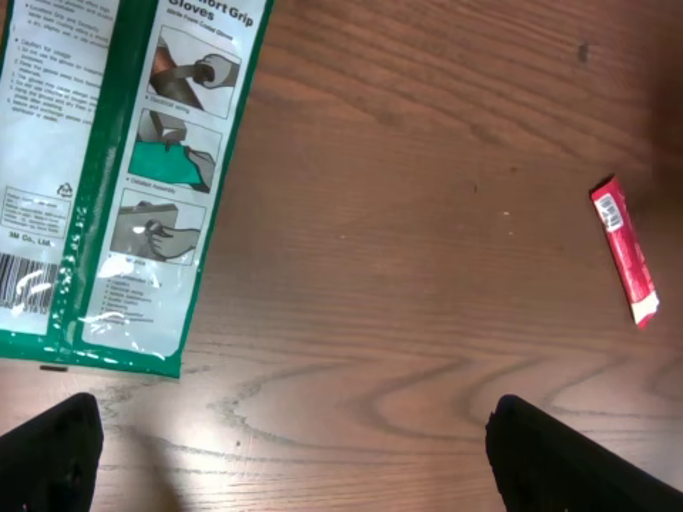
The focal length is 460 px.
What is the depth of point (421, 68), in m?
0.329
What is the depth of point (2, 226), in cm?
25.8
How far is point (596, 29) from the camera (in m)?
0.366
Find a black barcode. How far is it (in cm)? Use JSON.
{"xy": [20, 278], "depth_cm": 26.5}
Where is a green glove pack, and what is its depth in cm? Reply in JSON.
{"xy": [124, 71], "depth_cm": 25.9}
